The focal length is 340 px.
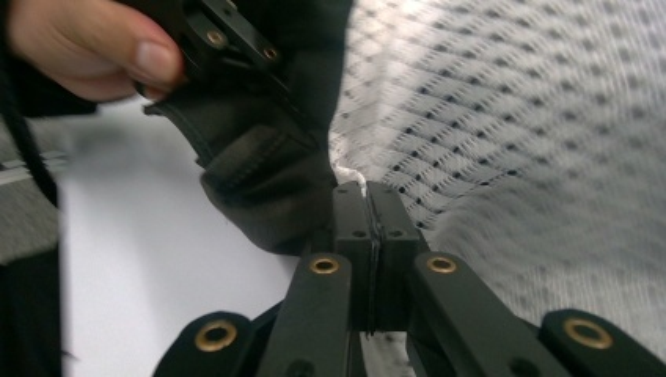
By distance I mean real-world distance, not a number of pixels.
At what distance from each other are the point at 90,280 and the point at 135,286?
0.03 m

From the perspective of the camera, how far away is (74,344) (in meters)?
0.17

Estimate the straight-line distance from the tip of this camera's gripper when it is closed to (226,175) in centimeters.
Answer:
7.9

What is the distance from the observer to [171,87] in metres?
0.15

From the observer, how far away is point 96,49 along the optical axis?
0.467ft

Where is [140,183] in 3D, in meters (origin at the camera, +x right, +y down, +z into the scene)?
(-0.137, -0.004, 0.243)

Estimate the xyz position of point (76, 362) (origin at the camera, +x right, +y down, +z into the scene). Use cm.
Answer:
(-12.7, 8.6, 16.8)

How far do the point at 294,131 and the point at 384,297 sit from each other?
106mm

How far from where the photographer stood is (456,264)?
0.07 metres

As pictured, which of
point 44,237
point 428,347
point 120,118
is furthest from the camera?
point 44,237

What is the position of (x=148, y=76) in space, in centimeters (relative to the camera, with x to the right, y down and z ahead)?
(-7.5, -4.6, 13.9)

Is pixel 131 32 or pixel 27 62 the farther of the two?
pixel 27 62

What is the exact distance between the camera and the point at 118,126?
27.9 centimetres

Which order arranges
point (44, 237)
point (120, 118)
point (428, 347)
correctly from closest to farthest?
point (428, 347), point (120, 118), point (44, 237)

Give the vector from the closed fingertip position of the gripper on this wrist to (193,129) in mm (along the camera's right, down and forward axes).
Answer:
(-74, -34, 47)

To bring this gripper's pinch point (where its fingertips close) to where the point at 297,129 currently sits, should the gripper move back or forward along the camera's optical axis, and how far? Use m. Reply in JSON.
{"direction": "forward", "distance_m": 0.055}

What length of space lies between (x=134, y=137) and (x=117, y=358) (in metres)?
0.17

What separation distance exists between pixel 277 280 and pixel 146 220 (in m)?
0.10

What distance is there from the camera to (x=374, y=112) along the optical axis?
141 millimetres

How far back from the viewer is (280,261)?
0.693 ft

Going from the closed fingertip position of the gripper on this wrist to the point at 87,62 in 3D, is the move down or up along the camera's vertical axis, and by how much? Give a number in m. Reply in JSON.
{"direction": "up", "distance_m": 0.066}

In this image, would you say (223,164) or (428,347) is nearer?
(428,347)

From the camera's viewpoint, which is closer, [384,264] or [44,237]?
[384,264]

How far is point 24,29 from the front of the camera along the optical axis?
0.16 meters

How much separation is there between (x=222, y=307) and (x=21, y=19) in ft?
0.56

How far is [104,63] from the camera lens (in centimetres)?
16.1

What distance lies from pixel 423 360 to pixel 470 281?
0.063ft
